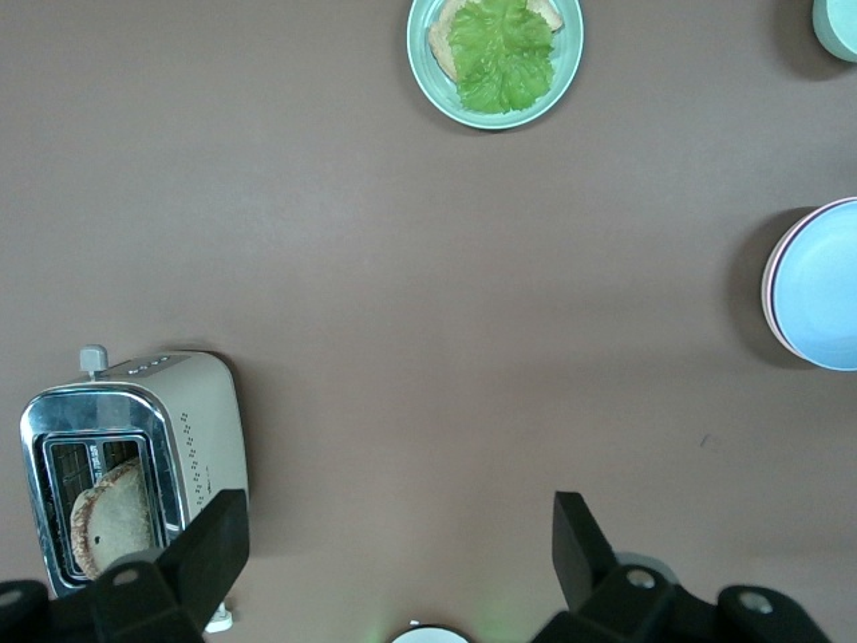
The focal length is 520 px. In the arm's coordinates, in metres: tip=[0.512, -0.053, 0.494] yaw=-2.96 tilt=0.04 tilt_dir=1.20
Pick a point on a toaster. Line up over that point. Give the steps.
Toaster: at (162, 409)
Where the gripper would land: (432, 330)
Offset right in the image ≈ -0.259 m
Offset up in the image ≈ -0.052 m
Image right, in the arm's axes = (cos(yaw), sin(yaw)) = (cos(-2.96), sin(-2.96)) = (-0.984, -0.181)
Image up, in the arm's axes = (-sin(yaw), cos(yaw)) = (0.181, -0.984)
Move = offset right · image right + offset up · image up = -0.259 · (-0.984, -0.181) + (-0.052) · (0.181, -0.984) = (0.245, 0.098) m
New position = tip + move = (0.512, -0.053) + (0.245, 0.098) = (0.757, 0.045) m
Distance to move = √(0.245² + 0.098²) = 0.264 m
Already lined up (within 0.02 m)? 0.264 ≥ 0.02, so no
